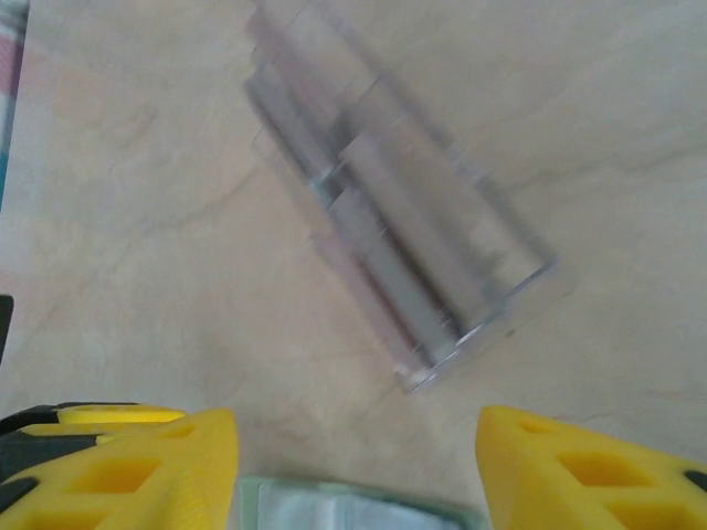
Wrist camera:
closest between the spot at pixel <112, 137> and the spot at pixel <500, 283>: The spot at pixel <500, 283>.
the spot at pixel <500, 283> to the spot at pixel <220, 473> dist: 18.8 cm.
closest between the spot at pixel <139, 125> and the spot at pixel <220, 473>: The spot at pixel <220, 473>.
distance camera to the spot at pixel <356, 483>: 26.5 cm.
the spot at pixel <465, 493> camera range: 23.1 cm.
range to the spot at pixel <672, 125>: 20.2 cm.
